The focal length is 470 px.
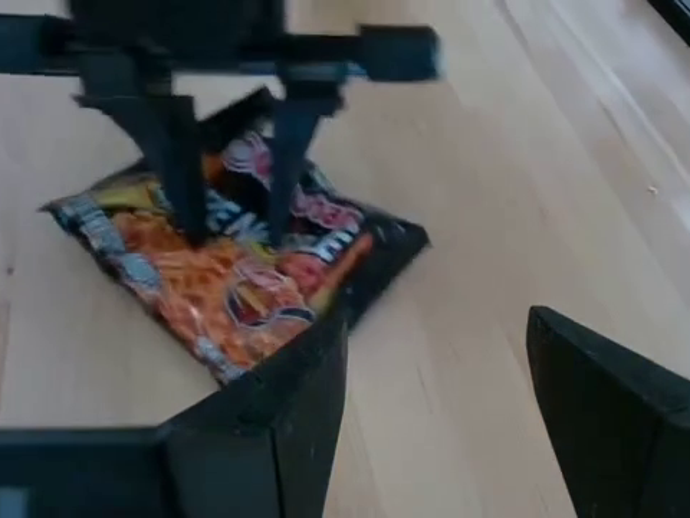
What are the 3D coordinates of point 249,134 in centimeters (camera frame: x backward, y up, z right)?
(-27.8, 7.2, -5.5)

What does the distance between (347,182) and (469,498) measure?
18.5cm

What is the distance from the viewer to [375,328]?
0.785ft

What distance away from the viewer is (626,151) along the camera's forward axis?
1.176 feet

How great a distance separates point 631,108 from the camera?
394 millimetres

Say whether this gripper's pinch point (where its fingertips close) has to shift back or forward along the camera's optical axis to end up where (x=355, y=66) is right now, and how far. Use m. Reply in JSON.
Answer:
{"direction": "forward", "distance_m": 0.085}

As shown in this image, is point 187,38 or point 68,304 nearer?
point 187,38

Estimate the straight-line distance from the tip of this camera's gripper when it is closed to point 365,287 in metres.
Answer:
0.137

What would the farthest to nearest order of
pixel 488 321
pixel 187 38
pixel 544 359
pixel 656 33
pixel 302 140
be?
1. pixel 656 33
2. pixel 488 321
3. pixel 302 140
4. pixel 187 38
5. pixel 544 359

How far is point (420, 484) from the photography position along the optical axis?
0.663ft

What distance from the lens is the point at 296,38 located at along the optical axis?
196 millimetres

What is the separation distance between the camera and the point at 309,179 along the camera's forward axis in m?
0.278

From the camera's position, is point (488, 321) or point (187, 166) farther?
point (488, 321)

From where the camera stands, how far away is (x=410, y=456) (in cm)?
20.8

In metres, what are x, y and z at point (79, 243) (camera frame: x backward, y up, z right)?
(-0.238, 0.007, -0.128)

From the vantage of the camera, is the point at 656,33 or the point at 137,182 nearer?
the point at 137,182

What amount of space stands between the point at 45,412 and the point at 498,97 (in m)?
0.352

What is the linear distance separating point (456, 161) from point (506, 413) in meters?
0.170

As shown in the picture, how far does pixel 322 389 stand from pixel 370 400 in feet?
0.475

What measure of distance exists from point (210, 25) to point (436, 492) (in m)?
0.212

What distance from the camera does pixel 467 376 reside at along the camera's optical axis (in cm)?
23.3

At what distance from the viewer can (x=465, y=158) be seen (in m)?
0.320

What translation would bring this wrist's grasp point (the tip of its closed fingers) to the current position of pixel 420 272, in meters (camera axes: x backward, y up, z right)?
(-0.155, 0.011, 0.022)

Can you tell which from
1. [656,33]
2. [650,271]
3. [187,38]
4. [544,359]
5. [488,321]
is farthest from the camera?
[656,33]

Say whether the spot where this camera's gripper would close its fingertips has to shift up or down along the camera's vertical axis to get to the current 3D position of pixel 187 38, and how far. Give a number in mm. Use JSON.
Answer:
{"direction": "up", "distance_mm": 103}

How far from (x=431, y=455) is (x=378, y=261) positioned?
0.328 ft

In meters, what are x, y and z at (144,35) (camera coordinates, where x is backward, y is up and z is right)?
(-0.182, 0.084, -0.075)
